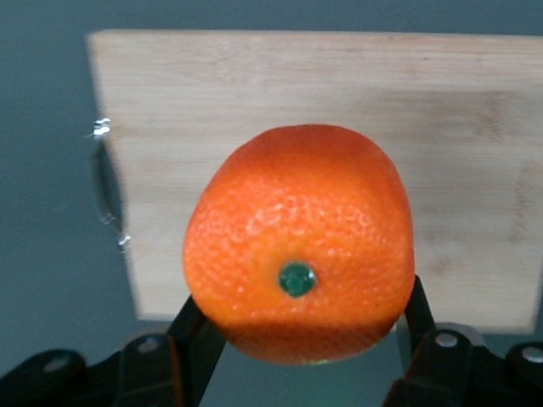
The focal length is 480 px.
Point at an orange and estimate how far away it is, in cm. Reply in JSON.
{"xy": [297, 247], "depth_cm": 11.7}
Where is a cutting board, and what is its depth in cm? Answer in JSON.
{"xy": [472, 113], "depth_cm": 32.5}
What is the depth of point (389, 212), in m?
0.126
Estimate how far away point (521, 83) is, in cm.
31.6
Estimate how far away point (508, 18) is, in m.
0.314
